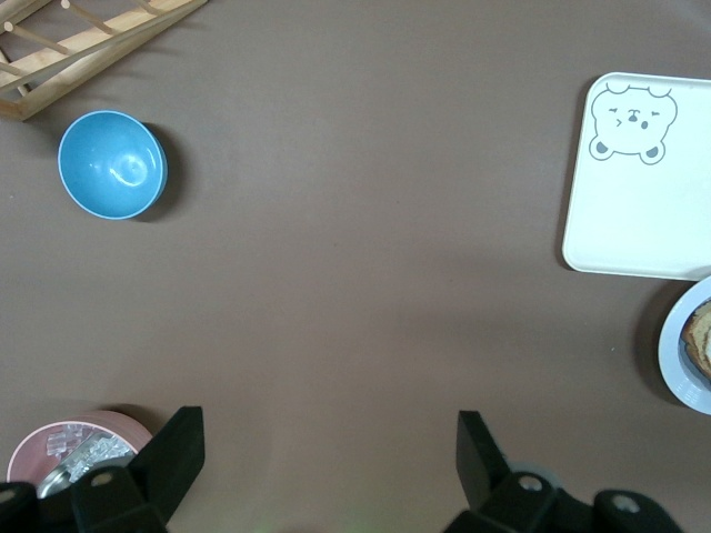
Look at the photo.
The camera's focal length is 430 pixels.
camera range to the surface at [80, 513]:
9 centimeters.
measured depth of the surface at [10, 285]:
62 centimeters.
the surface at [387, 23]–the surface at [10, 372] distance:
74 centimeters.
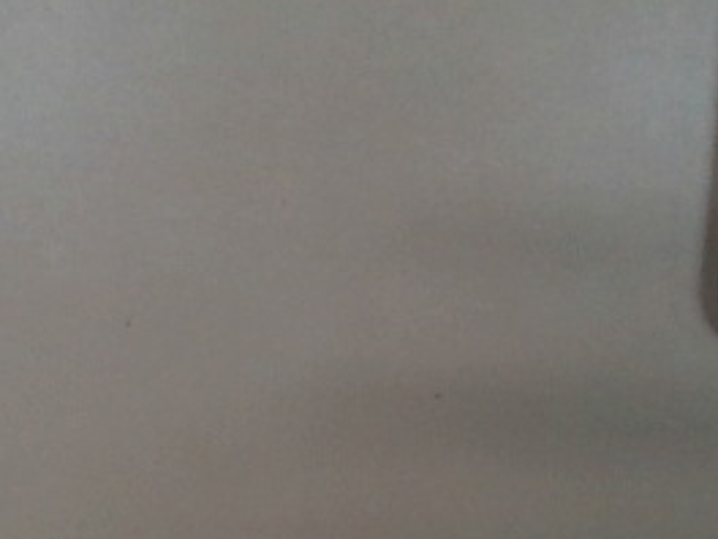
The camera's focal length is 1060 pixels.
camera range to the surface at [401, 420]:
58 centimeters.
measured depth of the surface at [401, 50]:
56 centimeters.
the surface at [276, 208]–the surface at [267, 9] distance:
10 centimeters.
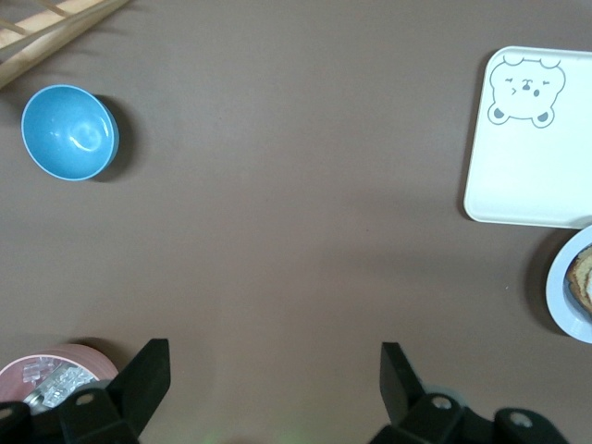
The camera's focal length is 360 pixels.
camera range to the surface at [196, 91]:
55 centimeters.
measured depth of the surface at [126, 239]:
60 centimeters.
the surface at [314, 257]–the surface at [256, 396] distance:
28 centimeters.
